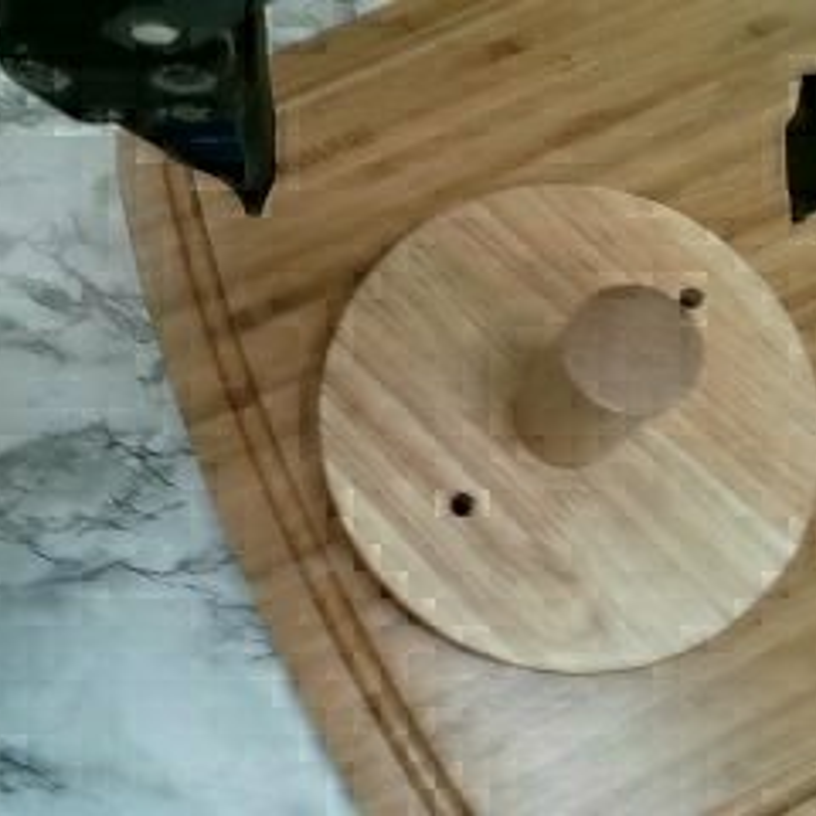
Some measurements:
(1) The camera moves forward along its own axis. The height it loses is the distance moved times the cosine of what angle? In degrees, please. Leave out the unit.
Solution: 14
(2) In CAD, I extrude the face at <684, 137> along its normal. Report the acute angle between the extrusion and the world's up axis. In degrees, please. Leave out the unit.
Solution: 1
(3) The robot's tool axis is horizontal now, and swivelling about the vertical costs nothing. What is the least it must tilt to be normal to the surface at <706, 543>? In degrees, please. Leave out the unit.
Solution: 89
